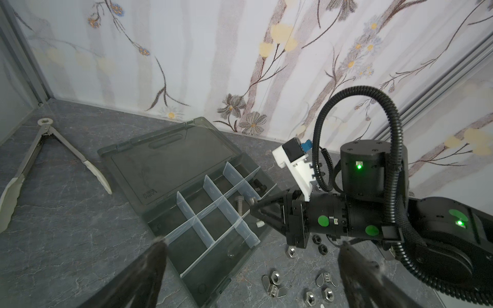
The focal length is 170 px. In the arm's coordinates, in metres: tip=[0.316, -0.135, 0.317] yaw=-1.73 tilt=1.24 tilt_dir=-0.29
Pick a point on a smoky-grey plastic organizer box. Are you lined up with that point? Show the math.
Smoky-grey plastic organizer box: pixel (182, 172)
Going straight down, the gripper lands at: (185, 302)
Gap right in the image ≈ -0.069 m
Gap up in the image ≈ 0.247 m
Image right, in the arm's axes = (cos(yaw), sin(yaw)) = (cos(-1.73), sin(-1.73)) = (-0.159, -0.987)
Image up, in the arm's axes = (-sin(yaw), cos(yaw)) = (0.987, -0.159)
Move = gap right * image right + gap up * image up = -0.069 * (-0.159, -0.987) + 0.247 * (0.987, -0.159) = (0.255, 0.029) m
New position = tip + move = (0.316, -0.135) + (0.255, 0.029) = (0.571, -0.106) m
Distance to move = sqrt(0.255^2 + 0.029^2) = 0.257 m
Lined up (within 0.02 m)? 0.257 >= 0.02, so no
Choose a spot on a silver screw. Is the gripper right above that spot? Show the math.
Silver screw: pixel (238, 199)
Going straight down, the gripper lands at: (185, 302)
Gap right in the image ≈ 0.083 m
Gap up in the image ≈ 0.194 m
Image right, in the arm's axes = (cos(yaw), sin(yaw)) = (cos(-1.73), sin(-1.73)) = (-0.159, -0.987)
Image up, in the arm's axes = (-sin(yaw), cos(yaw)) = (0.987, -0.159)
Move = gap right * image right + gap up * image up = 0.083 * (-0.159, -0.987) + 0.194 * (0.987, -0.159) = (0.178, -0.113) m
New position = tip + move = (0.316, -0.135) + (0.178, -0.113) = (0.494, -0.248) m
Distance to move = sqrt(0.178^2 + (-0.113)^2) = 0.211 m
Lined up (within 0.02 m)? 0.211 >= 0.02, so no
